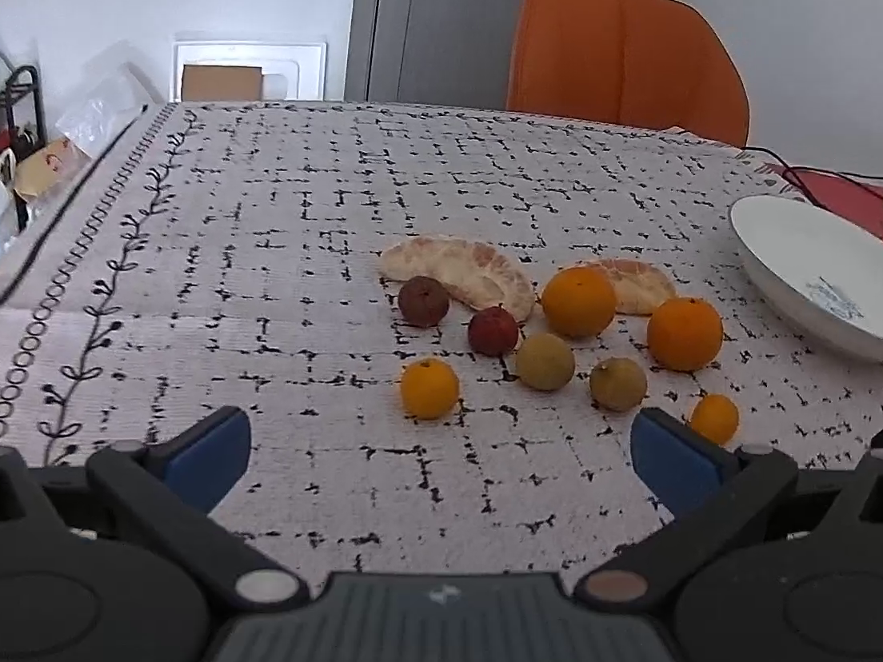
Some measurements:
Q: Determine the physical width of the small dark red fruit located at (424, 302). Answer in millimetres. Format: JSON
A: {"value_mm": 25}
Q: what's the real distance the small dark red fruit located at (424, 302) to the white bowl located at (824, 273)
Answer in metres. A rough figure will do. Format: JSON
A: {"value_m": 0.34}
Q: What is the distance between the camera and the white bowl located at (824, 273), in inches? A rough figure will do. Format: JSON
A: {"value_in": 16}
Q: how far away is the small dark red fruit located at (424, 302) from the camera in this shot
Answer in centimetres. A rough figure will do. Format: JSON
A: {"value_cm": 30}
